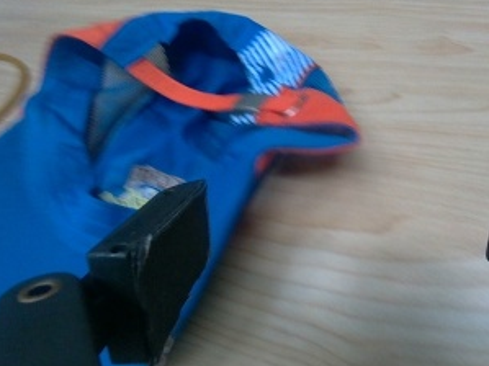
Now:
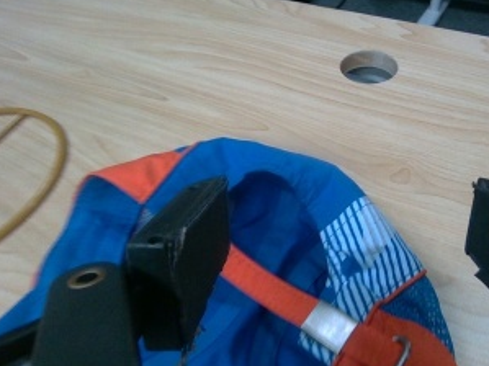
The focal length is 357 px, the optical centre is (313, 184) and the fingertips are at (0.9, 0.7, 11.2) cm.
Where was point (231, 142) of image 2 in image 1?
[165, 14]
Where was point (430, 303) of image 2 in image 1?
[325, 81]
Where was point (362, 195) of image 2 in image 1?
[266, 28]
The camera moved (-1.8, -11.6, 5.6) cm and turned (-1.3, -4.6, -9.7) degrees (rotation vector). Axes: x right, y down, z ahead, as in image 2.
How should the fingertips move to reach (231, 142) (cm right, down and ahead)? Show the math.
In image 1: (165, 14)
Lens distortion: small
With the camera's turn undone = (165, 14) rotated by (1.3, 4.6, 9.7) degrees = (227, -11)
Shift in y = -11 - 142 = -153 px
Pixels from centre = -11 - 184 = -195 px
Depth = (focal length · move down - pixels from centre · move ahead) / shift = (357 · (-11.6) - (-195) · 5.6) / (-153) = (-4141.2 - (-1092)) / (-153) = -3049.2 / (-153) = 19.9 cm
Right of the camera = (x - centre x) · depth / focal length = (231 - 313) · 19.9 / 357 = -4.6 cm
Down from the camera = (y - centre y) · depth / focal length = (142 - 184) · 19.9 / 357 = -2.3 cm
From the fingertips = (right, down, depth) - fingertips = (-4.6, -2.3, 19.9) - (0.9, 0.7, 11.2) = (-5.5, -3.0, 8.7) cm
Between the fingers? no
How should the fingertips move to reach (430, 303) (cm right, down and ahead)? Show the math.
In image 1: (325, 81)
Lens distortion: small
With the camera's turn undone = (325, 81) rotated by (1.3, 4.6, 9.7) degrees = (372, 77)
Shift in y = 77 - 303 = -226 px
Pixels from centre = 77 - 184 = -107 px
Depth = (focal length · move down - pixels from centre · move ahead) / shift = (357 · (-11.6) - (-107) · 5.6) / (-226) = (-4141.2 - (-599.2)) / (-226) = -3542 / (-226) = 15.7 cm
Right of the camera = (x - centre x) · depth / focal length = (430 - 313) · 15.7 / 357 = 5.1 cm
Down from the camera = (y - centre y) · depth / focal length = (303 - 184) · 15.7 / 357 = 5.2 cm
From the fingertips = (right, down, depth) - fingertips = (5.1, 5.2, 15.7) - (0.9, 0.7, 11.2) = (4.2, 4.5, 4.5) cm
Between the fingers? no
